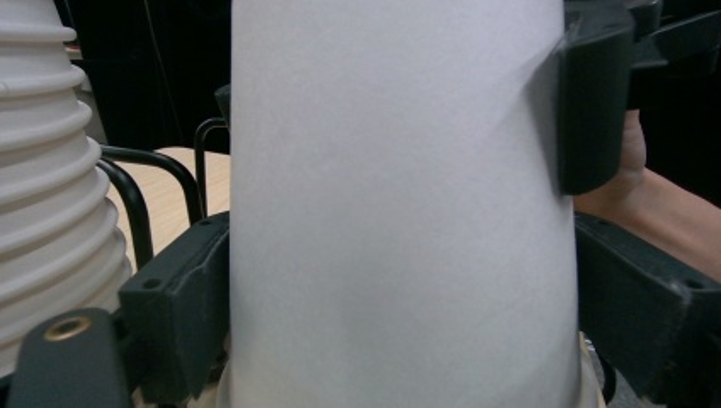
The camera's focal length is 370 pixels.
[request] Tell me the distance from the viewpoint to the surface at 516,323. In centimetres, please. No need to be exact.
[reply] 6 cm.
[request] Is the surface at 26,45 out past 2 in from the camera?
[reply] yep
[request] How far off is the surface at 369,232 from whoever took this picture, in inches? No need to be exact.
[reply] 2 in or so.
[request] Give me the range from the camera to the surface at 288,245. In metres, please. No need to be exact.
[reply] Roughly 0.06 m from the viewpoint.
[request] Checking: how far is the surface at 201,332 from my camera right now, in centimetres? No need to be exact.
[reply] About 7 cm.
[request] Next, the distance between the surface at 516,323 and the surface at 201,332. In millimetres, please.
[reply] Around 57 mm, point to point.
